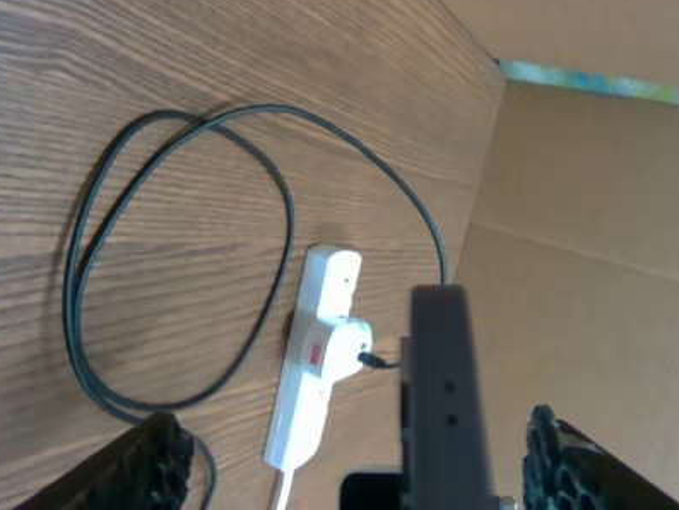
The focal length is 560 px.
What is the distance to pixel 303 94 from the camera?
1.357 ft

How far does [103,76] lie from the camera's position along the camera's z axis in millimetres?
279

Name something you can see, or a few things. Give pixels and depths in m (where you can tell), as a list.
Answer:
- white plug (354, 346): 0.478 m
- cardboard wall (637, 228): 0.700 m
- socket (312, 355): 0.462 m
- phone (440, 406)
- charger (72, 284): 0.297 m

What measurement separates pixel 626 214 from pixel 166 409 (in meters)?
0.609

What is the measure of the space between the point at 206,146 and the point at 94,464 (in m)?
0.296

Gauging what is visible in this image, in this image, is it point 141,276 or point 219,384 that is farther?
point 219,384

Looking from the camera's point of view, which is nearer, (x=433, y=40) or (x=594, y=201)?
(x=433, y=40)

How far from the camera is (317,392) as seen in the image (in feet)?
1.661

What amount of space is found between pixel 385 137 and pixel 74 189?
1.043 ft

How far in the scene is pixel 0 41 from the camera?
0.777 ft

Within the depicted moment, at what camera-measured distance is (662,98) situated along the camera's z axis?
679 mm

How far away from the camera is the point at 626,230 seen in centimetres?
70.7

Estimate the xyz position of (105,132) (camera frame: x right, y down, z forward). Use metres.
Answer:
(-0.120, -0.063, 0.289)

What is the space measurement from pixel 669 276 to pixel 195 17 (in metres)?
0.641

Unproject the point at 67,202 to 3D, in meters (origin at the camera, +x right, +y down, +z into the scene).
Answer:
(-0.136, -0.026, 0.284)

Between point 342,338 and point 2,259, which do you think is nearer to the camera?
point 2,259

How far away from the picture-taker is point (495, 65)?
2.396 ft

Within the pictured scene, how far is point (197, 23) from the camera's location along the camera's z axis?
316 mm
